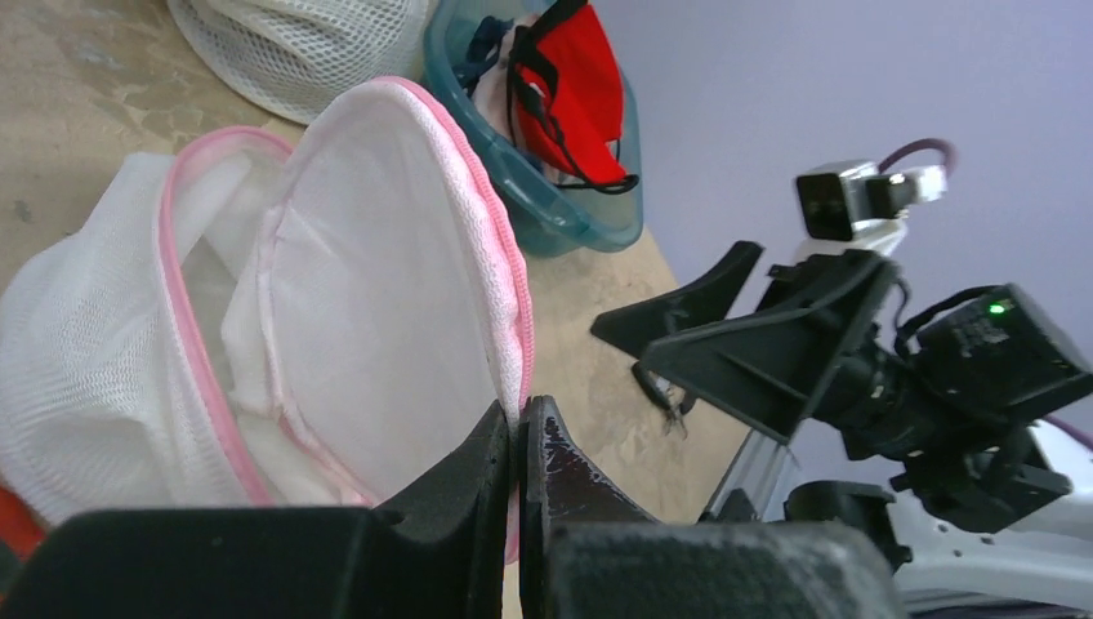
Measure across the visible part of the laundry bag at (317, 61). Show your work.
True size ≈ 13.3 cm
Edges: (205, 61), (422, 61)
Size in the image = 422 − 205 = 217 px
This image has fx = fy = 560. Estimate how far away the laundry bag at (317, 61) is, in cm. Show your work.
Depth = focal length × true size ÷ size in the image = 560 × 13.3 ÷ 217 = 34.3 cm
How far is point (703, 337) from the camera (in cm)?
25.3
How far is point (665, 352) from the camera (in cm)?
25.1
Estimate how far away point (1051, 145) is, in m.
0.553
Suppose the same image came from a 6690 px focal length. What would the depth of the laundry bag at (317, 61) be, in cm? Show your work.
Depth = focal length × true size ÷ size in the image = 6690 × 13.3 ÷ 217 = 410.0 cm
